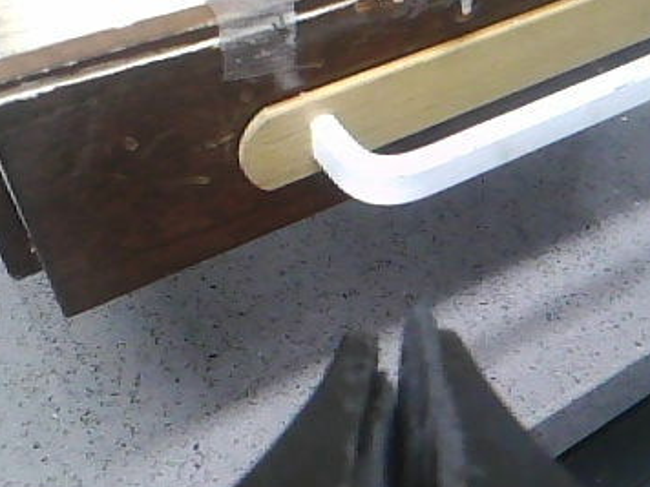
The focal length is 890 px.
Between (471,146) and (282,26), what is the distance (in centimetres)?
5.8

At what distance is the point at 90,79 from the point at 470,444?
0.487ft

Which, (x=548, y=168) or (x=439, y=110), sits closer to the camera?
(x=439, y=110)

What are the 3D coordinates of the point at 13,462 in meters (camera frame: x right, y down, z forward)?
(-0.116, 0.081, 0.355)

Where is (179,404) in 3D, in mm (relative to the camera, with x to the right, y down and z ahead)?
(-57, 63, 367)

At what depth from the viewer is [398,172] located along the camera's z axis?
0.742 ft

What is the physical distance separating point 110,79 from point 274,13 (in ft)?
0.138

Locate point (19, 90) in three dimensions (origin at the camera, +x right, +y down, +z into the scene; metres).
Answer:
(-0.067, -0.034, 0.203)

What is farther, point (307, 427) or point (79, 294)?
point (79, 294)

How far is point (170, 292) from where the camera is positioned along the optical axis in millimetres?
406

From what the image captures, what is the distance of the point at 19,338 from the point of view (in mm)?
395

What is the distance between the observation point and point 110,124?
21.8 centimetres

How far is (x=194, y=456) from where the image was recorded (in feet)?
1.150

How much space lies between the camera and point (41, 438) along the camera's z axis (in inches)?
14.22

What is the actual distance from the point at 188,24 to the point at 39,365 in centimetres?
21.5

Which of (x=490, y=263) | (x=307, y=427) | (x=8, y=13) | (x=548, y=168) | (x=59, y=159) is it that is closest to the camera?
(x=307, y=427)

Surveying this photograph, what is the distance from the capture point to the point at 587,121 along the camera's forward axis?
0.245m

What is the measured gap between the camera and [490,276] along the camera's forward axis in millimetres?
398

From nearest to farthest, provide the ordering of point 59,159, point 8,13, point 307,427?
1. point 307,427
2. point 59,159
3. point 8,13

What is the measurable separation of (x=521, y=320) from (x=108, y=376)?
0.566 ft

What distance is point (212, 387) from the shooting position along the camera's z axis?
0.371m

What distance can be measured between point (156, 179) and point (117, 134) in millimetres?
19

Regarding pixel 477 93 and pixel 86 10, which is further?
pixel 86 10
